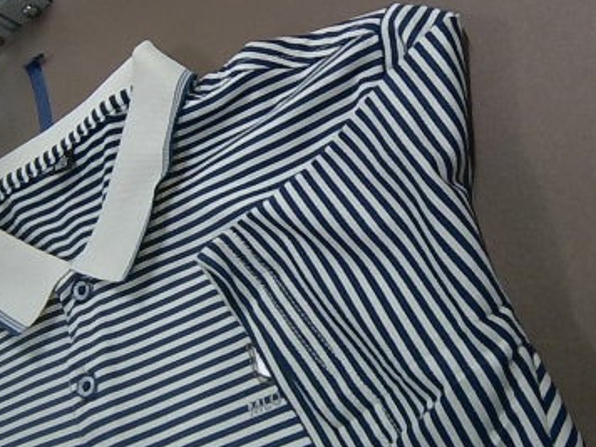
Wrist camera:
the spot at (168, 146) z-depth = 0.386 meters.
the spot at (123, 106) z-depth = 0.417 meters.
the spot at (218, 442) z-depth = 0.341 meters.
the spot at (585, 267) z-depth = 0.274 meters.
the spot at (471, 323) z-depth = 0.273 meters.
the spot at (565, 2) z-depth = 0.304 meters.
